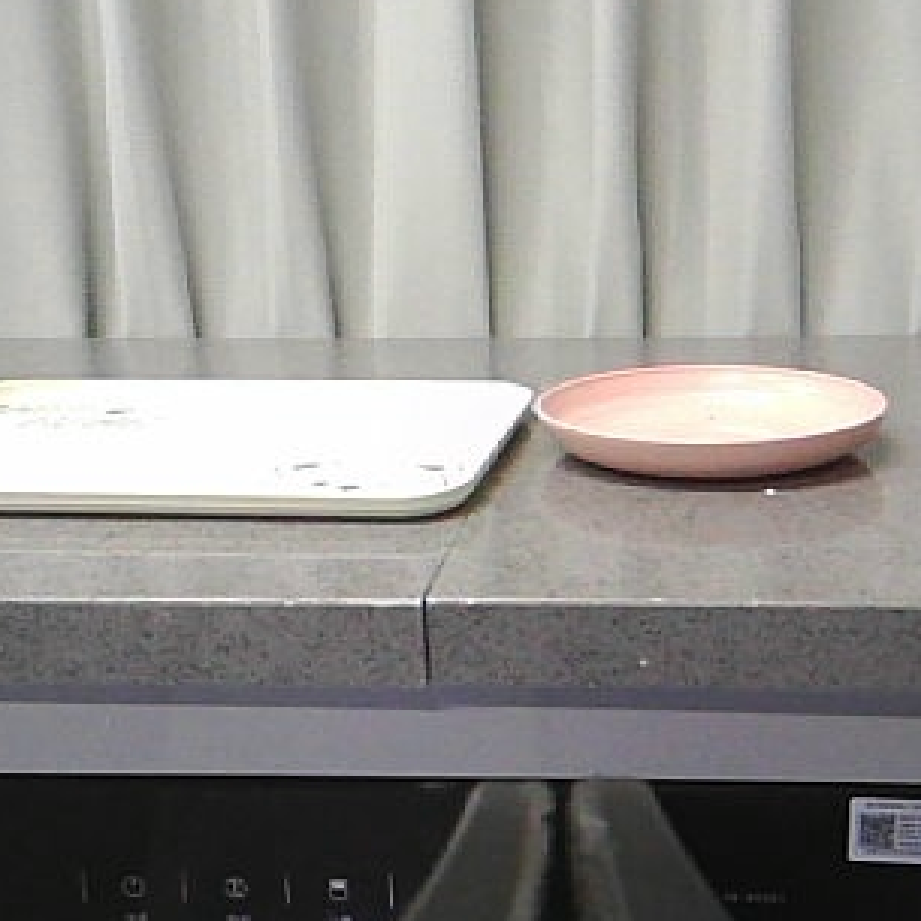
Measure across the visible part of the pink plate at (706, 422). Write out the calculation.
True span ~ 18.1 cm
Edges: (542, 422), (880, 422)
Span in pixels = 880 - 542 = 338 px
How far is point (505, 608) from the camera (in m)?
0.624
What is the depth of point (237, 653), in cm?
63.7
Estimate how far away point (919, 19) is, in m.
1.156
